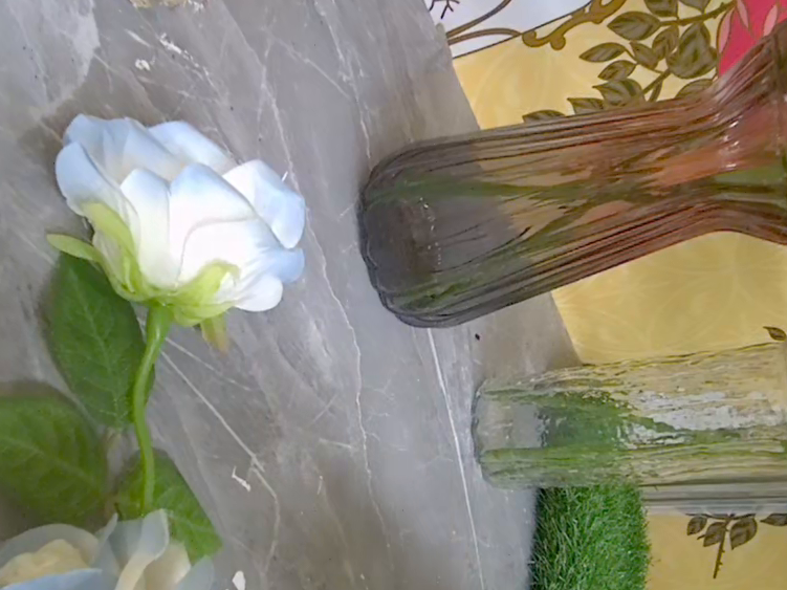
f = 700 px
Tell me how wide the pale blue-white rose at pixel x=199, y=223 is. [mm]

57

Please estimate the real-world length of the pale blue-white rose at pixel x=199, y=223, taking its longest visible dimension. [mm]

88

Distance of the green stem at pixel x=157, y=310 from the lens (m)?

0.242

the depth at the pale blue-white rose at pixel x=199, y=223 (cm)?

22.4

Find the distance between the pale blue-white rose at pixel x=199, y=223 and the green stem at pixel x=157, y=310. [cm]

3.5

